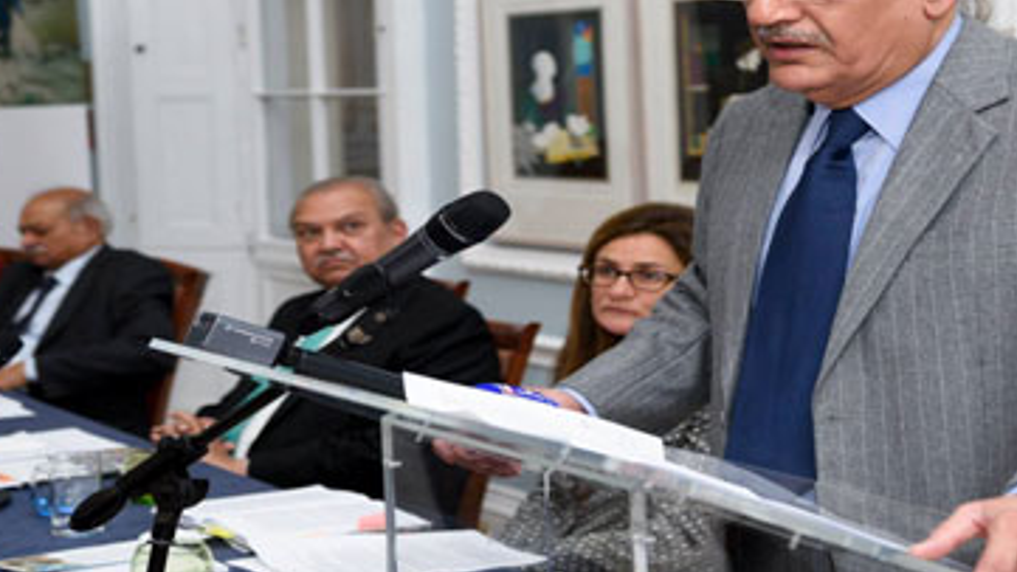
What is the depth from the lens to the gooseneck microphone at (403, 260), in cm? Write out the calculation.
Opposite edges: (307, 320), (507, 202)
Actual size parallel to the image plane ≈ 19.8 cm
Apparent size = √((507 - 307)² + (320 - 202)²) = 232 px
Focal length ≈ 1820 px
Distance = focal length × actual size / apparent size = 1820 × 19.8 / 232 = 155.3 cm
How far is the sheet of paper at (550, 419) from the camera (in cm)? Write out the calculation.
Opposite edges: (400, 383), (664, 449)
Actual size parallel to the image plane ≈ 19.5 cm
Apparent size = √((664 - 400)² + (449 - 383)²) = 272 px
Distance = focal length × actual size / apparent size = 1820 × 19.5 / 272 = 130.5 cm
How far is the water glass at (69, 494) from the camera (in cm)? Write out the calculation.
Opposite edges: (69, 455), (69, 537)
Actual size parallel to the image plane ≈ 12.4 cm
Apparent size = 537 - 455 = 82 px
Distance = focal length × actual size / apparent size = 1820 × 12.4 / 82 = 275.2 cm
